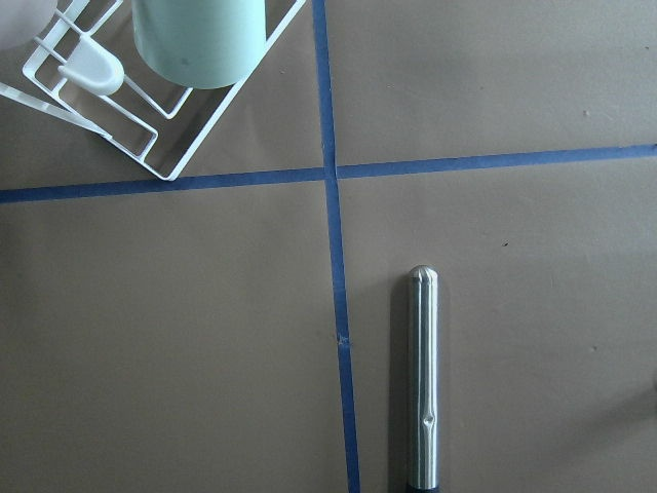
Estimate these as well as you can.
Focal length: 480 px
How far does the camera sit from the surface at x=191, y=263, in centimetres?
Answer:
36.9 cm.
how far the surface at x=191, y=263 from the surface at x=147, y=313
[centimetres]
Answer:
5.2 cm.
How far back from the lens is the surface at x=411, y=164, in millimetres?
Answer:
373 mm.
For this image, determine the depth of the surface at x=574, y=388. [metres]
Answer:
0.392 m.
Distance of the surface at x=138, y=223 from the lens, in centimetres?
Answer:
36.5 cm.
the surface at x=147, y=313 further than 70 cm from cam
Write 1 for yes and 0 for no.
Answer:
0
